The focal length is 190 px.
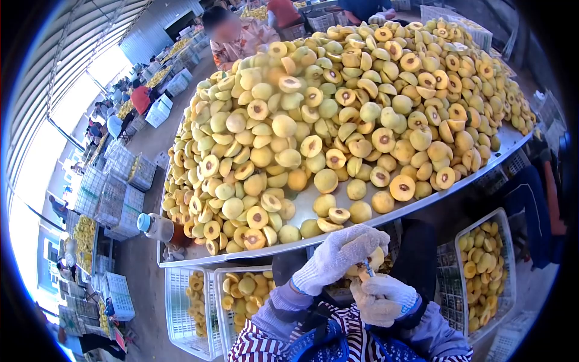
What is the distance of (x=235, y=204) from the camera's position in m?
0.545

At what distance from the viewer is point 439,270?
589 mm

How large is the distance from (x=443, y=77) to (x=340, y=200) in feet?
1.816

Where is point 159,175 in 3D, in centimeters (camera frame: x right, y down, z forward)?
(-148.8, -2.7, 176.1)

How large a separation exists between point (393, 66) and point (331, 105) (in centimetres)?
28.1

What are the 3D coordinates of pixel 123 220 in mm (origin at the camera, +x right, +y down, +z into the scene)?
(-1636, 423, 1248)

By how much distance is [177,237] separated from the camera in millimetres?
652

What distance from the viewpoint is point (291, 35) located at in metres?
2.159

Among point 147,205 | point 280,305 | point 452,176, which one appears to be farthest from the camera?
point 147,205

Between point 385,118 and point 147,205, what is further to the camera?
point 147,205

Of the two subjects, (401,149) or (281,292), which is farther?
(401,149)

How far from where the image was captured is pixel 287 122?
512 millimetres

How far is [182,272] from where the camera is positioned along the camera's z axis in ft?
2.958

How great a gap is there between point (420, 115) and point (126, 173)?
2507 mm

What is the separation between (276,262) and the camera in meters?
0.481

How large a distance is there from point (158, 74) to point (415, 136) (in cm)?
478.8

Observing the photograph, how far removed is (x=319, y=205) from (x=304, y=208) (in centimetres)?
7.3

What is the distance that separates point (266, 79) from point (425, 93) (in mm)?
528

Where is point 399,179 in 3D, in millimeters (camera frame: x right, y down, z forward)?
(318, 5, 466)

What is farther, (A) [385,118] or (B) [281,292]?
(A) [385,118]

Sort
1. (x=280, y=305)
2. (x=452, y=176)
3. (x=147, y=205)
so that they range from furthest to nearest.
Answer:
(x=147, y=205) → (x=452, y=176) → (x=280, y=305)

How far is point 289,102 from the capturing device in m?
0.530

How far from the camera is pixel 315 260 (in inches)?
10.08
